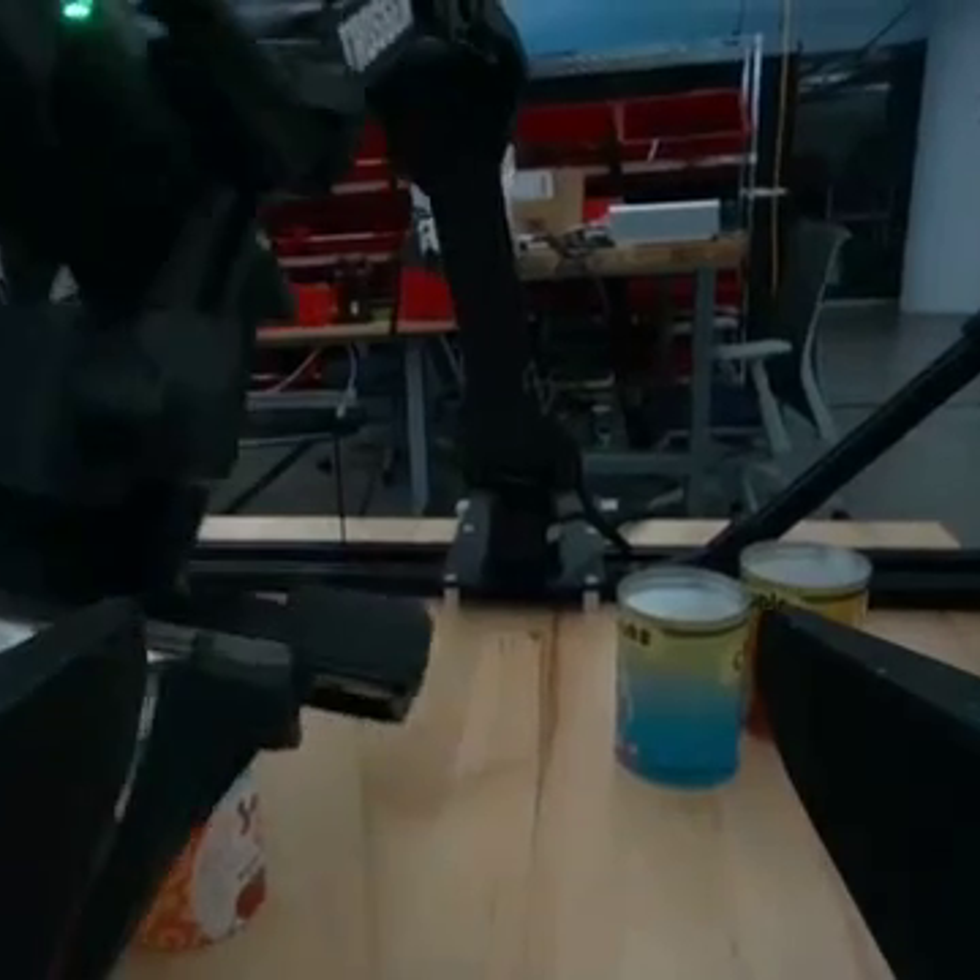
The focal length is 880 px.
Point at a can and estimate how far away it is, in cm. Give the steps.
Location: (679, 602)
Edge pixels: (680, 785), (685, 567)
Apparent size = sqrt((685 - 680)^2 + (785 - 567)^2) = 218 px
True size: about 11.5 cm
Distance from the camera = focal length * true size / apparent size = 880 * 11.5 / 218 = 46.4 cm
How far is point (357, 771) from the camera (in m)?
0.497
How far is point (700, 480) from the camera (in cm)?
262.1
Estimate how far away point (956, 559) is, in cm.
67.4
